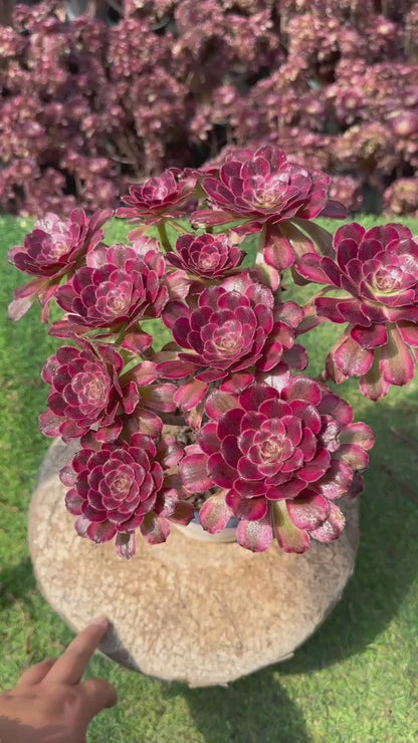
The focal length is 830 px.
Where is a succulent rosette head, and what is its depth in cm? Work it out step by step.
Location: (278, 463)
Edge pixels: (186, 489), (371, 433)
Apparent span = sqrt((371 - 186)^2 + (489 - 433)^2) = 193 px
Actual span ≈ 15.5 cm
Distance = focal length * actual span / apparent span = 830 * 15.5 / 193 = 66.7 cm
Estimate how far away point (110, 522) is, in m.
0.715
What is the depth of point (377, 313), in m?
0.671
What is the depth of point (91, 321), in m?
0.687
